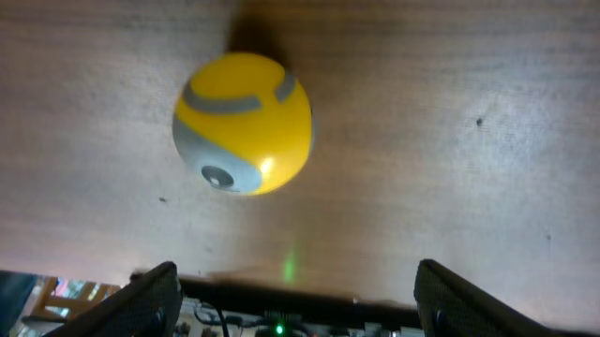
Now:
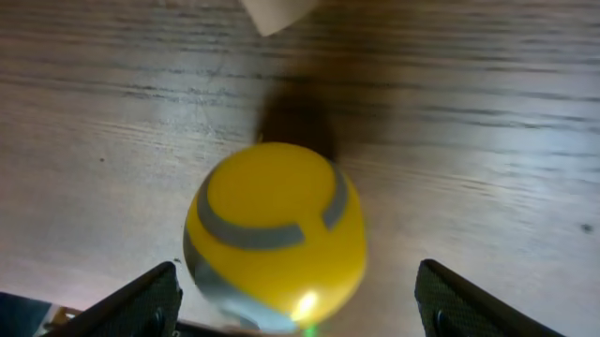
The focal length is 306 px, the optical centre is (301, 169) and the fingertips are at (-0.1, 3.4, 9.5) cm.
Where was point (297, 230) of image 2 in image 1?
[255, 100]
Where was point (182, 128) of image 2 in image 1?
[164, 57]
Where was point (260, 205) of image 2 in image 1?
[230, 89]
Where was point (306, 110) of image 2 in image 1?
[263, 30]
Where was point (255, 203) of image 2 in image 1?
[226, 88]
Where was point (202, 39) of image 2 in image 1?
out of view
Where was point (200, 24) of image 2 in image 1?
out of view
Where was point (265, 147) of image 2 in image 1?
[232, 56]
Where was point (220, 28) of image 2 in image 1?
out of view
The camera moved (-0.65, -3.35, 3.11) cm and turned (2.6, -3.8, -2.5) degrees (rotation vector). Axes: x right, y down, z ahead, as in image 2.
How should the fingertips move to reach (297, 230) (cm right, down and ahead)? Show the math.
Same point in image 1: (255, 100)
Lens distortion: small
With the camera's turn undone = (255, 100) rotated by (-2.6, 3.8, 2.5) degrees = (279, 113)
Disparity in y = 113 - 230 = -117 px
Pixels from centre = 113 - 169 = -56 px
Depth = (focal length * move down - pixels from centre * move ahead) / disparity = (306 * (-3.35) - (-56) * 3.11) / (-117) = (-1025.1 - (-174.16)) / (-117) = -850.94 / (-117) = 7.3 cm
Right of the camera = (x - centre x) * depth / focal length = (297 - 301) * 7.3 / 306 = -0.1 cm
Down from the camera = (y - centre y) * depth / focal length = (230 - 169) * 7.3 / 306 = 1.5 cm
Offset = (right, down, depth) - fingertips = (-0.1, 1.5, 7.3) - (-0.1, 3.4, 9.5) = (0.0, -1.9, -2.2) cm
Would closing now pinch that exact spot? no
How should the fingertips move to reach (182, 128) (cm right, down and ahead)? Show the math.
Same point in image 1: (164, 57)
Lens distortion: small
With the camera's turn undone = (164, 57) rotated by (-2.6, 3.8, 2.5) degrees = (194, 70)
Disparity in y = 70 - 128 = -58 px
Pixels from centre = 70 - 169 = -99 px
Depth = (focal length * move down - pixels from centre * move ahead) / disparity = (306 * (-3.35) - (-99) * 3.11) / (-58) = (-1025.1 - (-307.89)) / (-58) = -717.21 / (-58) = 12.4 cm
Right of the camera = (x - centre x) * depth / focal length = (182 - 301) * 12.4 / 306 = -4.8 cm
Down from the camera = (y - centre y) * depth / focal length = (128 - 169) * 12.4 / 306 = -1.7 cm
Offset = (right, down, depth) - fingertips = (-4.8, -1.7, 12.4) - (-0.1, 3.4, 9.5) = (-4.7, -5.1, 2.9) cm
Would closing now pinch that exact spot? no
